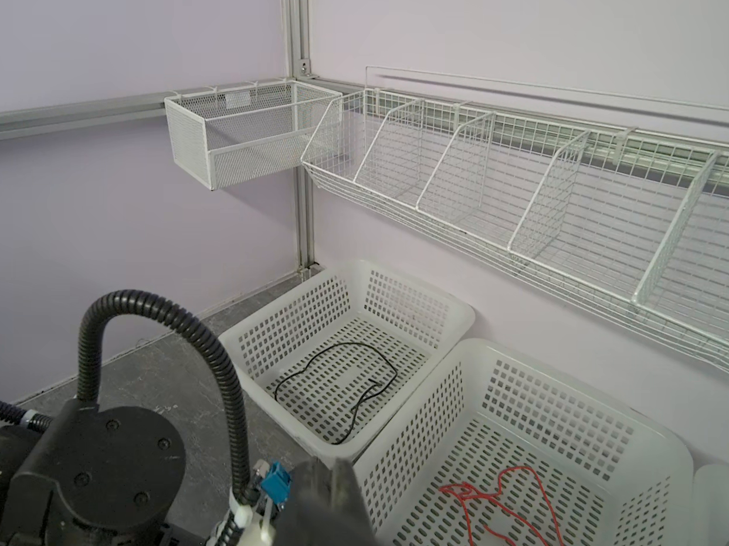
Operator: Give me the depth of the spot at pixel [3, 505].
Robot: 17.2 cm
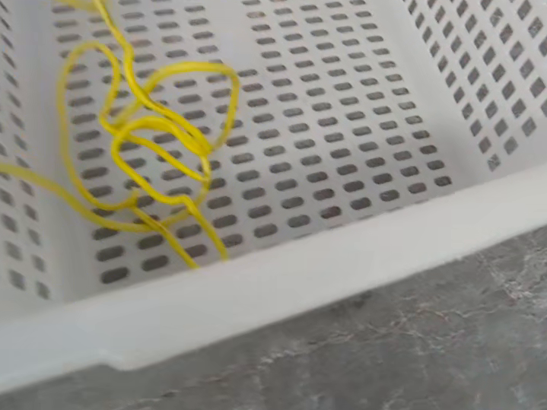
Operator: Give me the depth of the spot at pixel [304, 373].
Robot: 21.7 cm
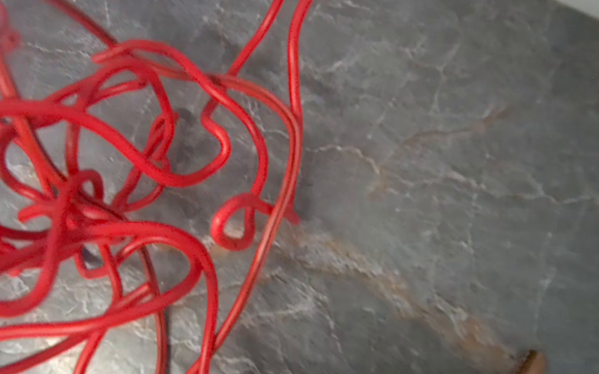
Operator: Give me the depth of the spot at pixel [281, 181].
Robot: 13.3 cm
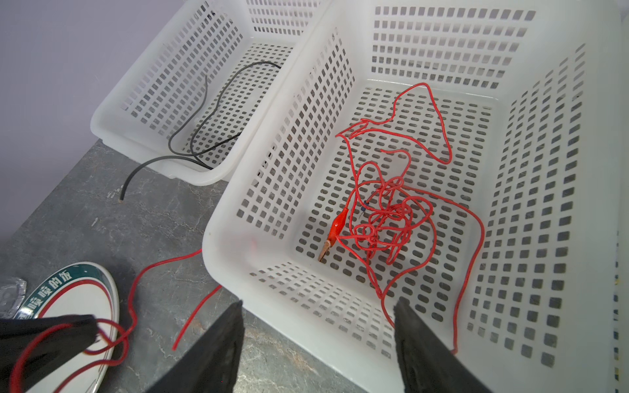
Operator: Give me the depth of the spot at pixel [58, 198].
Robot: 42.8 cm
